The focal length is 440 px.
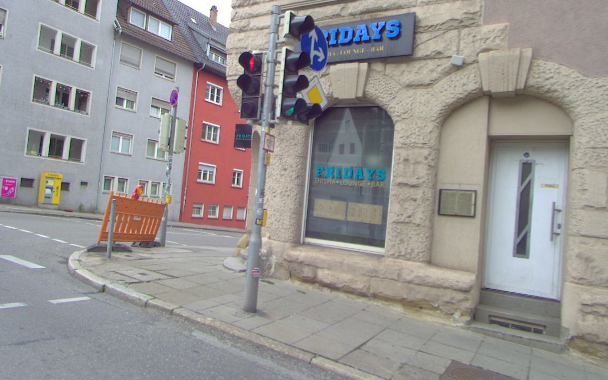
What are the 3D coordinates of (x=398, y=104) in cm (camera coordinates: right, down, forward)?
(138, -120, 657)

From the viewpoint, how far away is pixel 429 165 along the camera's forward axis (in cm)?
634

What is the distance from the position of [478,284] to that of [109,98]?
25518 millimetres

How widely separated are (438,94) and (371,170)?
1477mm

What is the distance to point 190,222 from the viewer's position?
31.9 metres

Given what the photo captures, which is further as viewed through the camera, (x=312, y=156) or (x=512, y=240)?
(x=312, y=156)

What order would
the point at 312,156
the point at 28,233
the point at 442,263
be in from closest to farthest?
the point at 442,263
the point at 312,156
the point at 28,233

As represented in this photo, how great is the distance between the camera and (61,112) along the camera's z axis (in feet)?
77.2

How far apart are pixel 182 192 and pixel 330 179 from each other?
25.4 metres

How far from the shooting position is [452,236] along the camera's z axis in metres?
6.26

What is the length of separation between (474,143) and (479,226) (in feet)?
3.57

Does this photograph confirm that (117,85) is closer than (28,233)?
No

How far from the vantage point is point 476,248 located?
6099mm

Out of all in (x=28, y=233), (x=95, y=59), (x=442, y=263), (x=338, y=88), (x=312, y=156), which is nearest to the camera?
(x=442, y=263)

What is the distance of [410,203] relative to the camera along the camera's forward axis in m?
6.37

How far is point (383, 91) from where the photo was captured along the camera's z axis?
6.71m

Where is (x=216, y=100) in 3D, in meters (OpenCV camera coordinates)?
(-6.78, -6.69, 33.79)

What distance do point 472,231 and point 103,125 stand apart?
2464 centimetres

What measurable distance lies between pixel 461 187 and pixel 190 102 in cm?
2786

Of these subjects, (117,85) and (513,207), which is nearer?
(513,207)

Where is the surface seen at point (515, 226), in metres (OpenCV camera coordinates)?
(2.91, 0.48, 6.30)

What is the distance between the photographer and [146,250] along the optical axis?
9.34 m

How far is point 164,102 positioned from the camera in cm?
2962
